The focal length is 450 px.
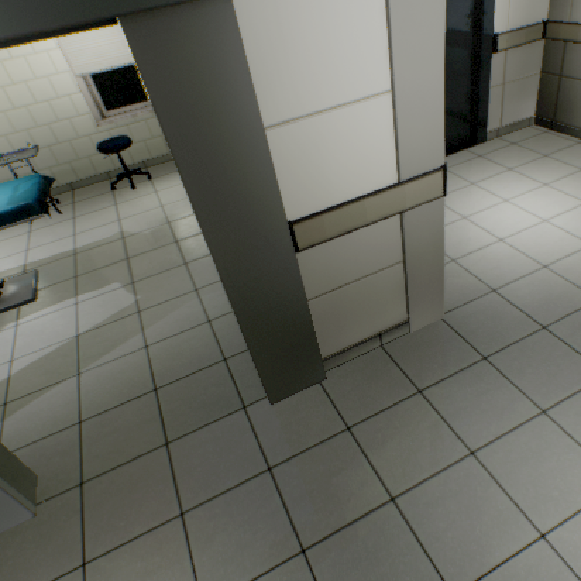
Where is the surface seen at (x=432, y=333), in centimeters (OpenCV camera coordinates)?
(100, 31, 305)

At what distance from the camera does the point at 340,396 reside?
111 inches

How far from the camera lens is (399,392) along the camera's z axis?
272 cm

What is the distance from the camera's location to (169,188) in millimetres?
6111

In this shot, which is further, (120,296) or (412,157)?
(120,296)

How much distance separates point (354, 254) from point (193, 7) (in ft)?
4.60

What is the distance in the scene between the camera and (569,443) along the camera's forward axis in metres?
2.20

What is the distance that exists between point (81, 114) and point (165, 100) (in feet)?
17.1

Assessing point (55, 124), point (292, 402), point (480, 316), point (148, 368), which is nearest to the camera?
point (292, 402)

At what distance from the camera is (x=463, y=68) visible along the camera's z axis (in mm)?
4913

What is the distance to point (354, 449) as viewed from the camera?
2492 mm

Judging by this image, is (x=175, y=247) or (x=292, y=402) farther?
(x=175, y=247)

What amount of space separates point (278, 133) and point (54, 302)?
3241mm

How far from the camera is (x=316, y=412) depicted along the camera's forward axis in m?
2.76

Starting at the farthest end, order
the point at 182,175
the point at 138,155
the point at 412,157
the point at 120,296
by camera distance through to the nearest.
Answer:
the point at 138,155, the point at 120,296, the point at 412,157, the point at 182,175

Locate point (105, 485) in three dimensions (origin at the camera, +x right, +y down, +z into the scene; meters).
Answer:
(-1.04, 1.13, 2.71)

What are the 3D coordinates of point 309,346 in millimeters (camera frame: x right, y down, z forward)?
(131, 344, 2743)

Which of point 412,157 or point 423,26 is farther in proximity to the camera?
point 412,157

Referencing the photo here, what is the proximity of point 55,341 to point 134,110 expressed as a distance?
3864 millimetres

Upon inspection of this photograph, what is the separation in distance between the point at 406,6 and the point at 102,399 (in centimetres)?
299

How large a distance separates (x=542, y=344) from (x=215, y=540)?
2255 mm

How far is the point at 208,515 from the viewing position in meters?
2.40

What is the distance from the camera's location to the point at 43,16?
5.08 feet
